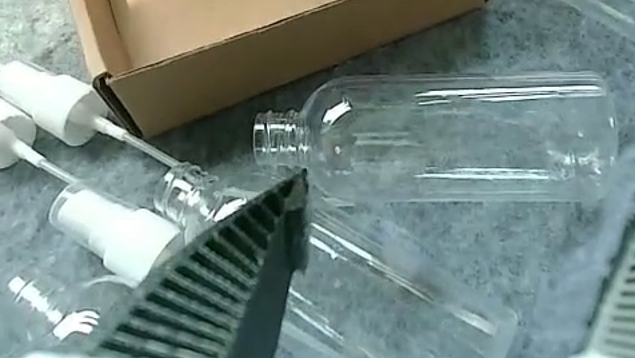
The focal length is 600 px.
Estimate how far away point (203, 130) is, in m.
0.231
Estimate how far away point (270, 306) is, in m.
0.109
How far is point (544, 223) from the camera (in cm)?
20.2
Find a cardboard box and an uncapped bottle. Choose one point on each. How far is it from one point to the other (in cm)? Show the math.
Cardboard box: at (299, 44), depth ≈ 21.5 cm
Uncapped bottle: at (458, 136), depth ≈ 22.0 cm
Difference across the image ≈ 6.7 cm
Depth difference = 22.0 − 21.5 = 0.5 cm
Total distance = √(difference across the image² + depth difference²) = √(6.7² + 0.5²) = 6.7 cm
